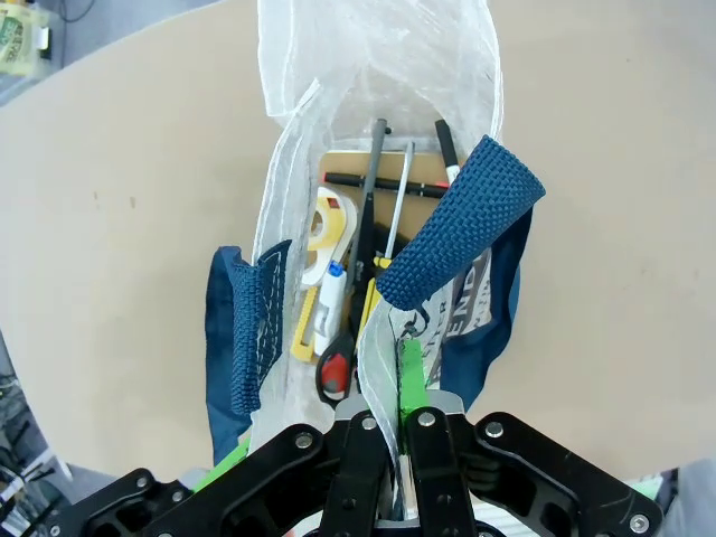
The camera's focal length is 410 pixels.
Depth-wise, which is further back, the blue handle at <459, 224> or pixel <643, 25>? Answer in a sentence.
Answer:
Ranking the blue handle at <459, 224> and pixel <643, 25> by depth, the farther comes out as pixel <643, 25>.
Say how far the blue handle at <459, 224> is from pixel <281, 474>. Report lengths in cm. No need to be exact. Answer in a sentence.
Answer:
The straight-line distance between the blue handle at <459, 224> and pixel <281, 474> is 7 cm.
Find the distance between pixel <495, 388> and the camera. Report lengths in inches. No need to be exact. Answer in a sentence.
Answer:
Relative to the camera, pixel <495, 388> sits at a depth of 13 in.
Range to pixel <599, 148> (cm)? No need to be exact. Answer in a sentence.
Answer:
From the viewpoint of this photo, pixel <599, 148> is 26 cm away.
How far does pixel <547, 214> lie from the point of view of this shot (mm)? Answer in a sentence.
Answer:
From where the picture was taken, pixel <547, 214> is about 279 mm away.
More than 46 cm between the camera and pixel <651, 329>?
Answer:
no
